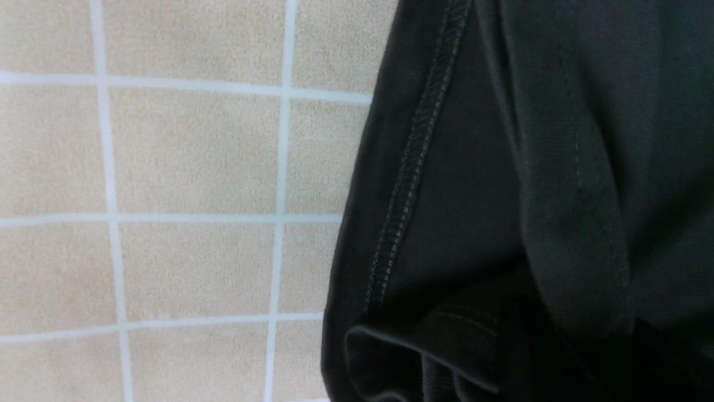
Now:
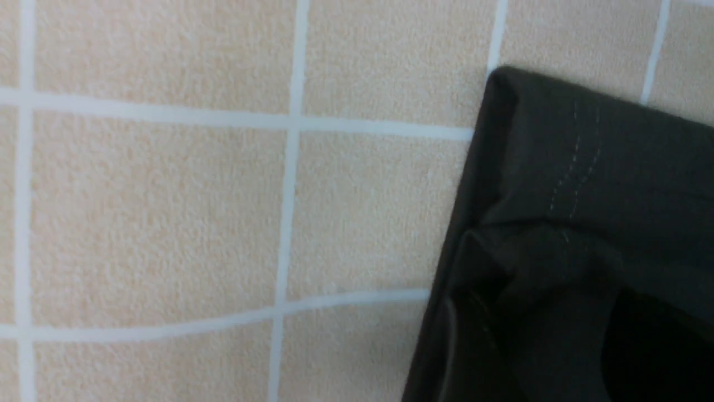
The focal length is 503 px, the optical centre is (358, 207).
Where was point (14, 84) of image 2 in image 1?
out of view
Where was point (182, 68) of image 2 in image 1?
[24, 197]
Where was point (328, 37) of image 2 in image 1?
[134, 163]
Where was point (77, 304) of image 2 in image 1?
out of view
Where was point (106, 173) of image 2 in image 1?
out of view
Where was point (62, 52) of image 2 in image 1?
out of view
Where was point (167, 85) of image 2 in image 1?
[16, 209]
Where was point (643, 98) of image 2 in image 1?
hidden
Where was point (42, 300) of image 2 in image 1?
out of view
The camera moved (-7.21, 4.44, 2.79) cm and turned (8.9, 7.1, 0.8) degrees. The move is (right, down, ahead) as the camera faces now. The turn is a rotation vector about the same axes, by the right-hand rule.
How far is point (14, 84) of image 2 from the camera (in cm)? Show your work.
In image 1: out of view, so can't triangulate
Estimated depth: about 8.5 cm
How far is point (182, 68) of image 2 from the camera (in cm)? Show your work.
In image 1: (24, 197)
Lens distortion: small
Corrected for the turn = (24, 197) rotated by (-8.9, -7.1, -0.8) degrees = (-78, 284)
Parallax in x = -78 - 182 = -260 px
Pixels from centre = -78 - 358 = -436 px
Depth = (focal length * move right - pixels from centre * move ahead) / parallax = (503 * (-7.21) - (-436) * 2.79) / (-260) = (-3626.63 - (-1216.44)) / (-260) = -2410.19 / (-260) = 9.3 cm
